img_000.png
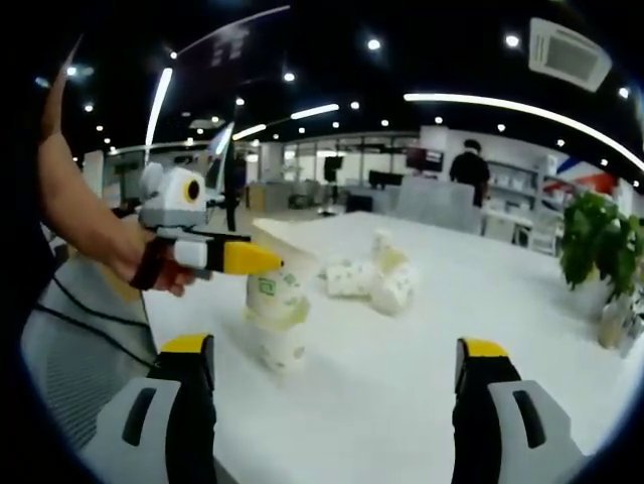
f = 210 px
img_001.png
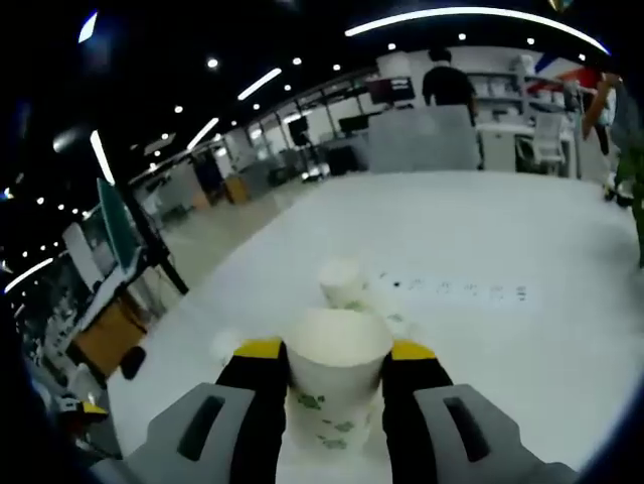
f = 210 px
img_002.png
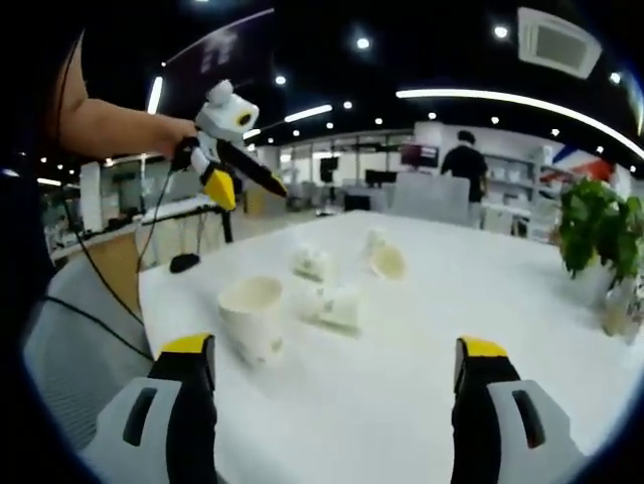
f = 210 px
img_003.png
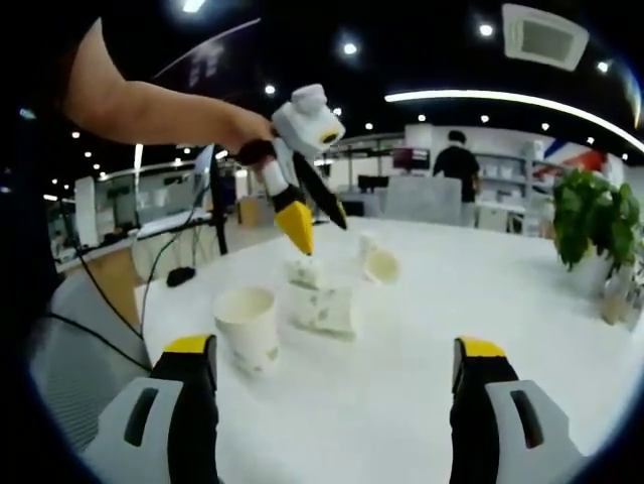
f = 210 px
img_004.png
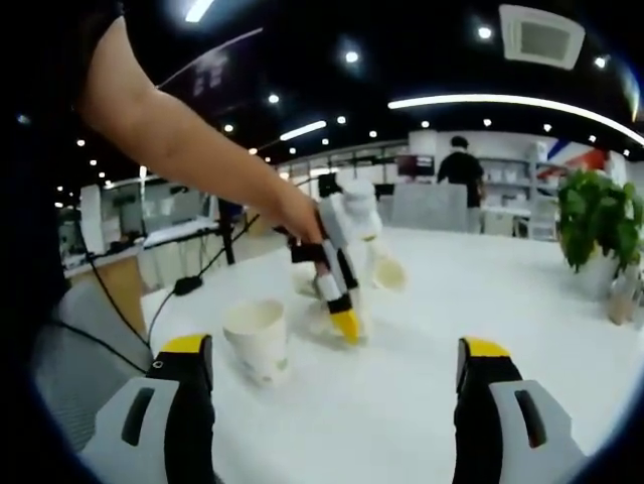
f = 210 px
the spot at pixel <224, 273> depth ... 610 millimetres.
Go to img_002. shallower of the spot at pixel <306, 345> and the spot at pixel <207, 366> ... The spot at pixel <207, 366>.
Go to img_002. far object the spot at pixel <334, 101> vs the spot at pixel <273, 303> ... The spot at pixel <334, 101>.
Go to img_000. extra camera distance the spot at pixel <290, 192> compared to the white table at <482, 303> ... 5355 millimetres.
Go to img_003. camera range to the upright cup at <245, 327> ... 178 millimetres.
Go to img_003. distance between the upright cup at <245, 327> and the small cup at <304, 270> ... 257 millimetres.
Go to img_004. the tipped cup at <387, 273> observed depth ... 447 millimetres.
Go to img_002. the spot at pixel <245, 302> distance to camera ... 228 millimetres.
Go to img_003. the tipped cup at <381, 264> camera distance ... 450 millimetres.
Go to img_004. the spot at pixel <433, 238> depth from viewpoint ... 897 millimetres.
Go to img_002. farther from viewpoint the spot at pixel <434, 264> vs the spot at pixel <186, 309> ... The spot at pixel <434, 264>.
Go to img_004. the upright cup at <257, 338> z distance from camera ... 178 millimetres.
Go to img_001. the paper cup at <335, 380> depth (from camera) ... 79 millimetres.
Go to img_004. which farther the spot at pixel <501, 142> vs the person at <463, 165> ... The spot at pixel <501, 142>.
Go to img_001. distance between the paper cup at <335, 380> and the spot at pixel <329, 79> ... 5861 millimetres.
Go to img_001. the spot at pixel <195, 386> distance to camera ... 233 millimetres.
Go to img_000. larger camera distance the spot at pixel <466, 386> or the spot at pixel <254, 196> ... The spot at pixel <254, 196>.
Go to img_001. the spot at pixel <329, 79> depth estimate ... 4174 millimetres.
